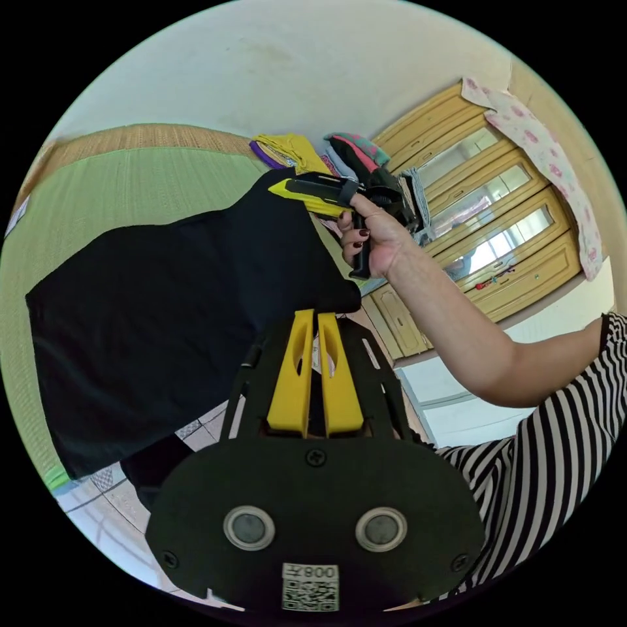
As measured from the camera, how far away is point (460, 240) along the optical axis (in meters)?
1.31

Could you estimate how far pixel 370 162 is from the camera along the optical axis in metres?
1.11

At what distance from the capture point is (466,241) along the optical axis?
1.28m

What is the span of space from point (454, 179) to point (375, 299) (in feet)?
4.87

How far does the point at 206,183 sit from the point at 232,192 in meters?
0.11

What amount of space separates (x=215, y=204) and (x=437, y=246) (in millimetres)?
1821

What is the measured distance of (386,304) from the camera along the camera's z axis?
1896 mm

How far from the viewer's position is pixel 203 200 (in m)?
0.47

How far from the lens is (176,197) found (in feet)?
1.33

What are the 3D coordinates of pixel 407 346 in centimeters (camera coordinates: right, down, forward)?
(106.8, 31.0, 195.7)

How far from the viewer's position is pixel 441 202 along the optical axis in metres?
1.25

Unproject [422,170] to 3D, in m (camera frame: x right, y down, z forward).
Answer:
(0.992, -1.371, 1.183)

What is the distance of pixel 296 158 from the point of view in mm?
761

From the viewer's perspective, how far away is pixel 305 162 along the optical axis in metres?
0.76

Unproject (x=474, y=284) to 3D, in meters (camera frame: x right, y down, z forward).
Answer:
(1.516, -0.334, 1.342)
